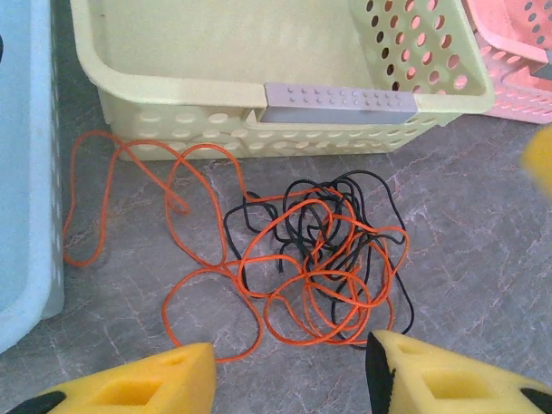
Someone wants to drag the yellow basket at pixel (238, 101) to the pink basket at pixel (517, 67). Do they drag it right or left in the picture?
(a) left (b) right
Answer: (b) right
Select farther or closer: relative to the camera, which way must the yellow basket at pixel (238, 101) move to reach the pink basket at pixel (517, 67)?
(a) farther (b) closer
Answer: (a) farther
